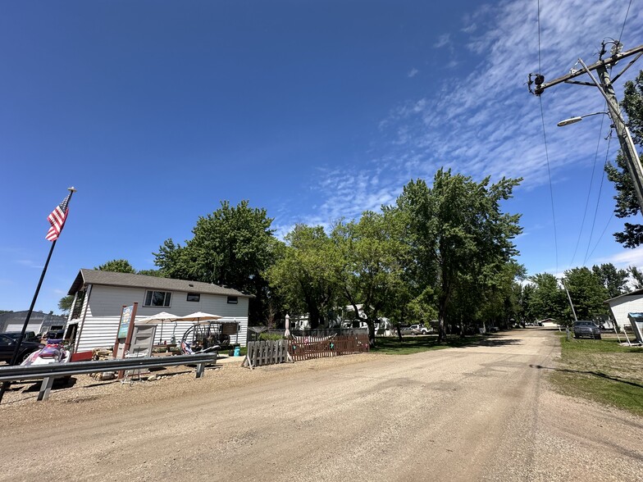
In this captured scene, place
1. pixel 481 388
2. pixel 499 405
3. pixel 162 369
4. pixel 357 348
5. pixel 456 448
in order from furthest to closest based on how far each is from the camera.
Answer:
pixel 357 348 → pixel 162 369 → pixel 481 388 → pixel 499 405 → pixel 456 448

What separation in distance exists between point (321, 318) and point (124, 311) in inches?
1005

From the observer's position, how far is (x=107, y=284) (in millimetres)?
19984

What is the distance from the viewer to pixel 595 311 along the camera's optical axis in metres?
46.8

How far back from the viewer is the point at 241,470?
3875 millimetres

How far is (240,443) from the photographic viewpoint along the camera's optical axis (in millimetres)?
4801

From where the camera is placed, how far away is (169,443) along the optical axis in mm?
4875

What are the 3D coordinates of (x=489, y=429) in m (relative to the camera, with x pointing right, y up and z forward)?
(3.06, -3.45, 5.40)

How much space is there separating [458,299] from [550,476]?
3752 cm

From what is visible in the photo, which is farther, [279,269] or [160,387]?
[279,269]

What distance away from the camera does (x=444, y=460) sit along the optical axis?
4172mm

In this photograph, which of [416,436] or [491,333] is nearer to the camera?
[416,436]

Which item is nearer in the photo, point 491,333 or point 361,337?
point 361,337

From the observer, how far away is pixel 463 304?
131ft

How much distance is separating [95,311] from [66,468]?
63.8 ft

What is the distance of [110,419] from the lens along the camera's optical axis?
6324mm

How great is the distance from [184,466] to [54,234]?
10.5 meters

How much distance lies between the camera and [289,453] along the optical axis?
14.4ft

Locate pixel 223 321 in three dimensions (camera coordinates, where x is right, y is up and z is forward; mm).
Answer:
(-8117, -6691, 24516)

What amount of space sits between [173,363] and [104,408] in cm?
336

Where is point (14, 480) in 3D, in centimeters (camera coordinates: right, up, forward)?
(-387, -302, 373)

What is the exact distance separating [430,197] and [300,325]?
31.1m

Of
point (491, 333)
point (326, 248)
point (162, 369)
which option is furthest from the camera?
point (491, 333)
